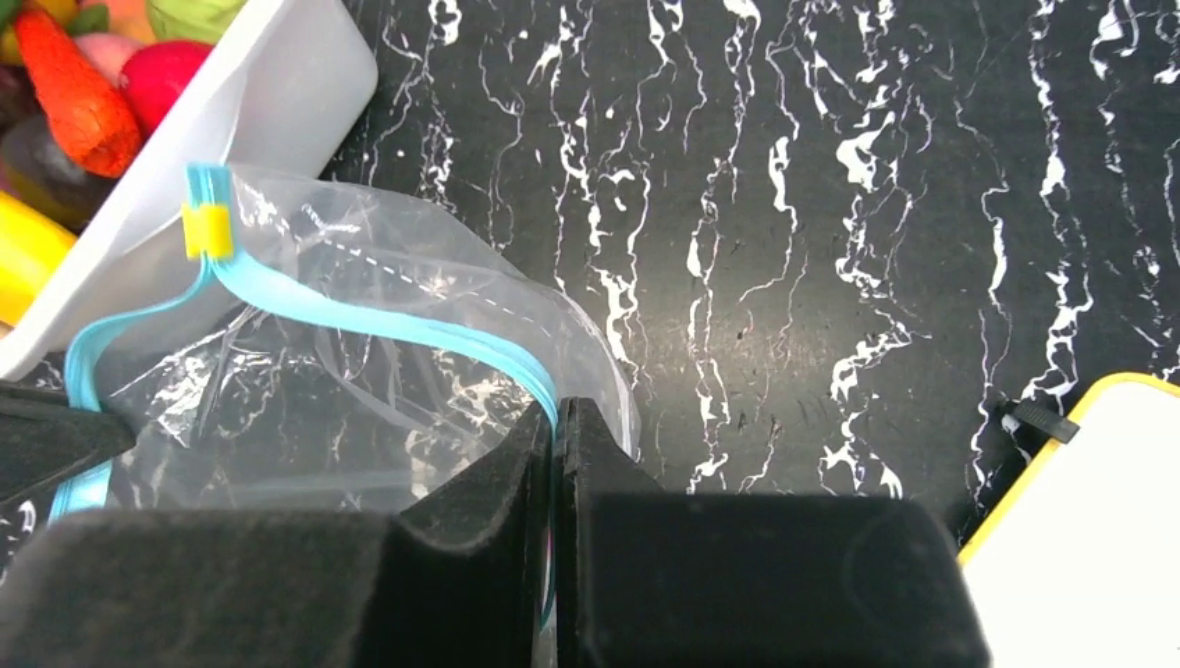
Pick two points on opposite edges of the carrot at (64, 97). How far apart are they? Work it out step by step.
Actual size: about 3.4 cm
Edges: (46, 114), (96, 70)
Apparent size = sqrt((96 - 46)^2 + (114 - 70)^2) = 67 px
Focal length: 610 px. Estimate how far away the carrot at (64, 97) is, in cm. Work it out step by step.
Distance from the camera = focal length * actual size / apparent size = 610 * 3.4 / 67 = 31.0 cm
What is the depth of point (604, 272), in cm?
41.7
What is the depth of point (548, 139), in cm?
43.2
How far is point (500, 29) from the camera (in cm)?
44.5
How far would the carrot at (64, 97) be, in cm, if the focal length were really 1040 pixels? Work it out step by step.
Distance from the camera = focal length * actual size / apparent size = 1040 * 3.4 / 67 = 52.8 cm
